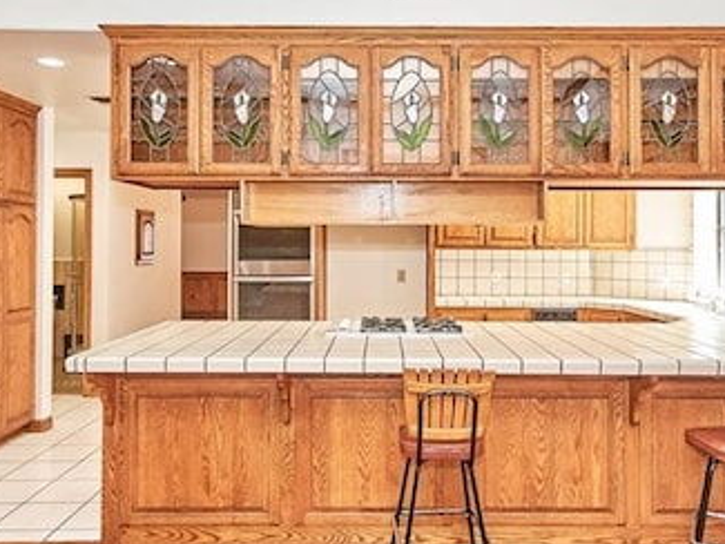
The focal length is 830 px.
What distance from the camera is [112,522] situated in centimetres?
355

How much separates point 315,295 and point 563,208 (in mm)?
2235

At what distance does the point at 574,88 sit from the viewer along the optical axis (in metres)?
3.51

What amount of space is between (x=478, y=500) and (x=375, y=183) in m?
1.45

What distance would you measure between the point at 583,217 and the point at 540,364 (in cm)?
331

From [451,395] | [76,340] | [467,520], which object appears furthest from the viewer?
[76,340]

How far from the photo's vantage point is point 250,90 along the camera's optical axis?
3.59 m

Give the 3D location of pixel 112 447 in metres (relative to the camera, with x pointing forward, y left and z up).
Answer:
(3.53, 1.02, -0.72)

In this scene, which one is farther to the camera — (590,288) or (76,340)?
(76,340)

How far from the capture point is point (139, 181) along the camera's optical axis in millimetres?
3663

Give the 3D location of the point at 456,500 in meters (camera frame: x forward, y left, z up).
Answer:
(3.50, -0.40, -0.95)

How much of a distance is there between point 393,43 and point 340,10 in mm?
285

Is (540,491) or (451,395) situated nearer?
(451,395)

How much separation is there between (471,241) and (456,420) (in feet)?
12.0

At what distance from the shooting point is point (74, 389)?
24.6 feet

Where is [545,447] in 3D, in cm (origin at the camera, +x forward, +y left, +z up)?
(344, -76, -73)

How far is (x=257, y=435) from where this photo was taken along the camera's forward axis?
3.52m

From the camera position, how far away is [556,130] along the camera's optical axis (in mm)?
3517

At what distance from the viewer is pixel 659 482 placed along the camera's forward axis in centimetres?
342

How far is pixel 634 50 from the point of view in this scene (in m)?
3.45

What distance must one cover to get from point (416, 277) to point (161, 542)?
398 cm

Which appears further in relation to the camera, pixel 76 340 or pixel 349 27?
pixel 76 340

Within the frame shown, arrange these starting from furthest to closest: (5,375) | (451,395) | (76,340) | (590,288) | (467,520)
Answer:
1. (76,340)
2. (590,288)
3. (5,375)
4. (467,520)
5. (451,395)
